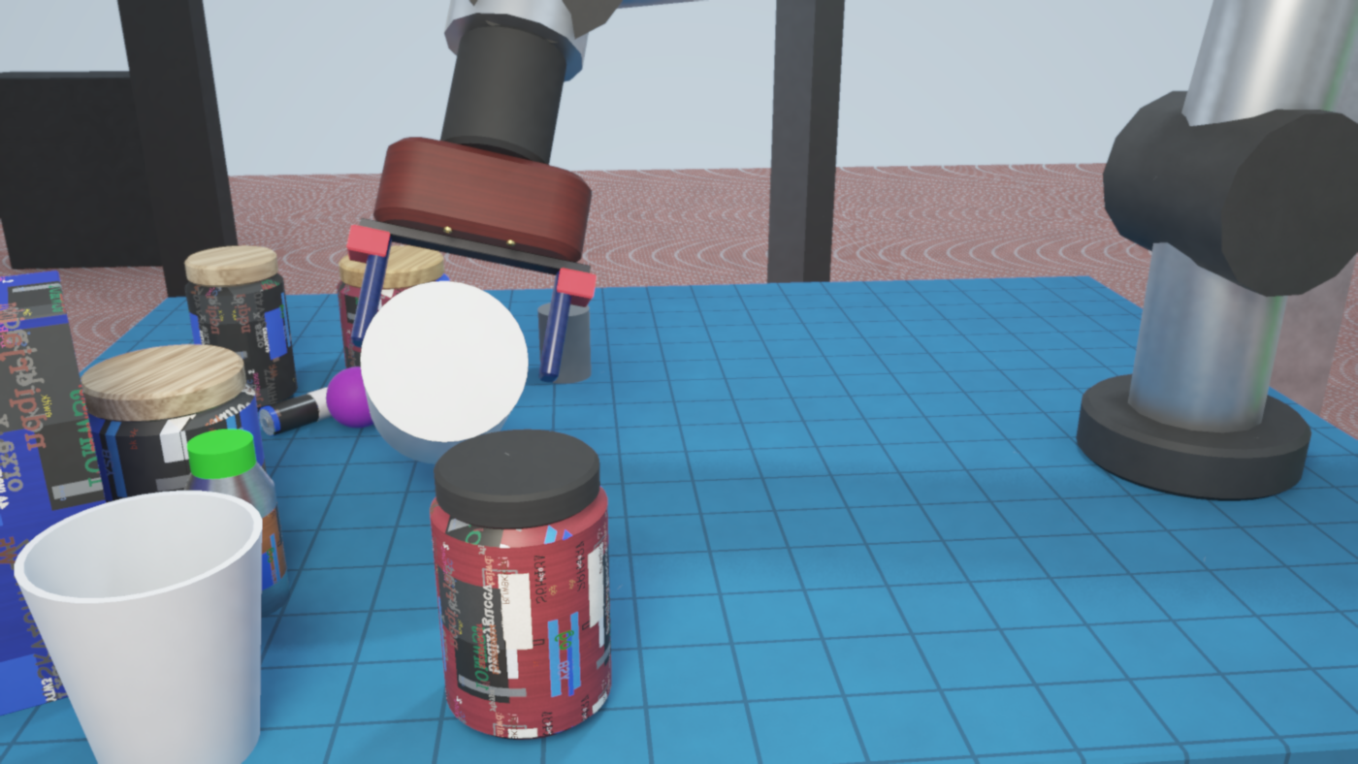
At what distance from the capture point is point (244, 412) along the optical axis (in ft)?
1.897

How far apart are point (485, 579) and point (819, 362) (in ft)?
1.695

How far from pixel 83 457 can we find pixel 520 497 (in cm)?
19.4

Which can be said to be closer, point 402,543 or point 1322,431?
point 402,543

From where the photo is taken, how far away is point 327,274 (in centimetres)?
340.0

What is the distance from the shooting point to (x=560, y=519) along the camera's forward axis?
0.432 meters

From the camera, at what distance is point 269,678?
0.506 metres

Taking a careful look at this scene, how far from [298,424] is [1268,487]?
2.071 feet

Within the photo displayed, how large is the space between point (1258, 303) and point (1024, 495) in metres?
0.178

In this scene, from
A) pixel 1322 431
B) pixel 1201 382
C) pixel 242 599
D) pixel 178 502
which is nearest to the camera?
pixel 242 599

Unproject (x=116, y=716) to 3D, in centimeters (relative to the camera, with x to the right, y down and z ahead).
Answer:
(-21.1, 12.6, 41.3)

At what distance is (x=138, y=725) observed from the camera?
16.37 inches

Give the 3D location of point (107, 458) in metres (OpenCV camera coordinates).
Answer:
(-0.286, 0.038, 0.551)

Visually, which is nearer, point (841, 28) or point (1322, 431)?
point (1322, 431)

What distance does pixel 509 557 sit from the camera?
0.428 meters

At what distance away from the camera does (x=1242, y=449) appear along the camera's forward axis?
2.168 feet

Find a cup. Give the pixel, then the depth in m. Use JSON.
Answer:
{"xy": [158, 643], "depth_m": 0.402}

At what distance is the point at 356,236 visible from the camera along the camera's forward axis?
58.6cm
